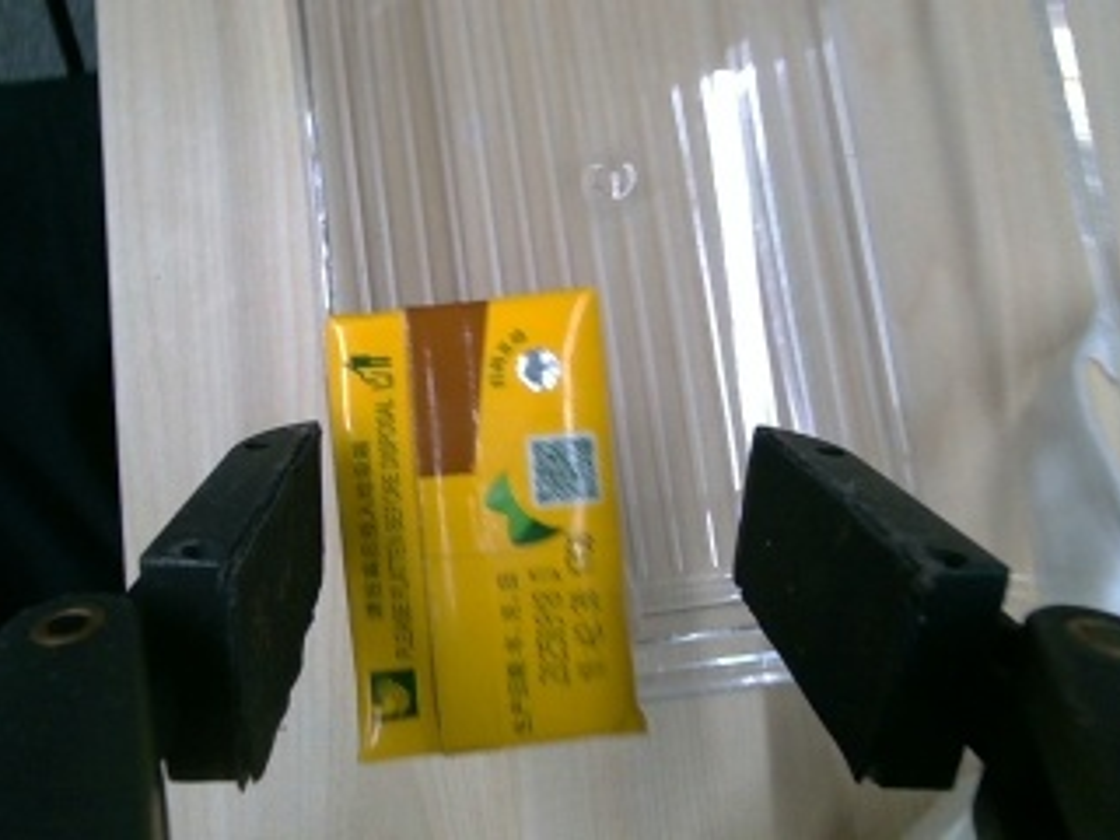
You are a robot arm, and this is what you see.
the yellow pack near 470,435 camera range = 10.4 centimetres
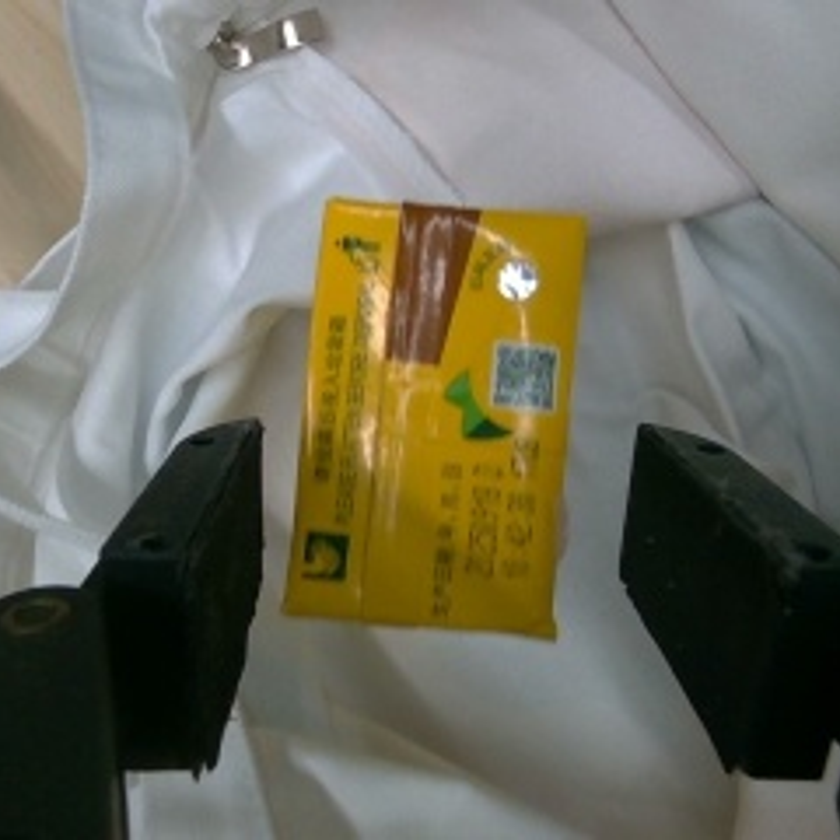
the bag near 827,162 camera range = 17.2 centimetres
